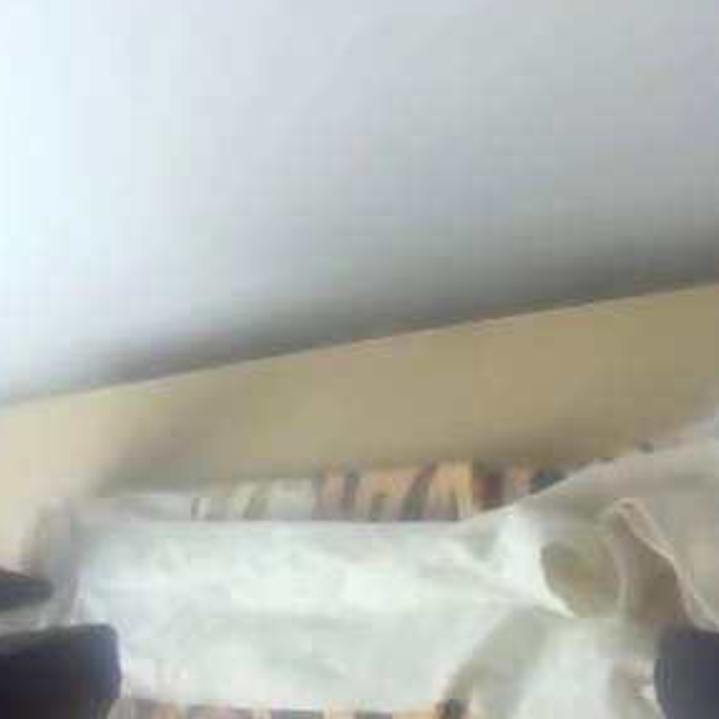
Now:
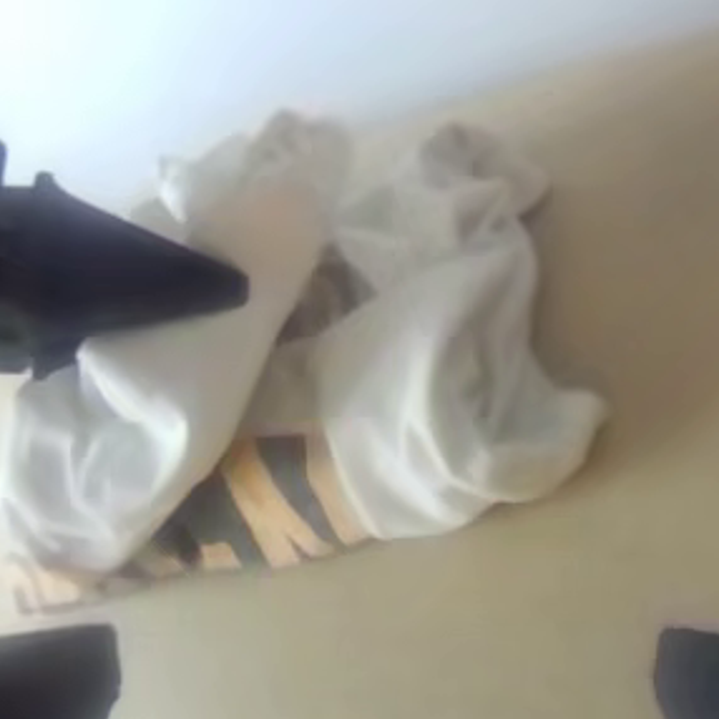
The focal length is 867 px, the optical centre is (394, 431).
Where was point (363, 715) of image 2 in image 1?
out of view
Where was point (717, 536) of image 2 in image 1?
out of view
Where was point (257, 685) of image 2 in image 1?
out of view
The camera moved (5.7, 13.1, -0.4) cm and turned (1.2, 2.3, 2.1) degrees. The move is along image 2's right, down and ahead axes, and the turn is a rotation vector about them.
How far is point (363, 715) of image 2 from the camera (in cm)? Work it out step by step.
In image 1: out of view, so can't triangulate
Estimated depth ≈ 31.0 cm
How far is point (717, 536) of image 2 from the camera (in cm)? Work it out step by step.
In image 1: out of view, so can't triangulate
Estimated depth ≈ 27.7 cm
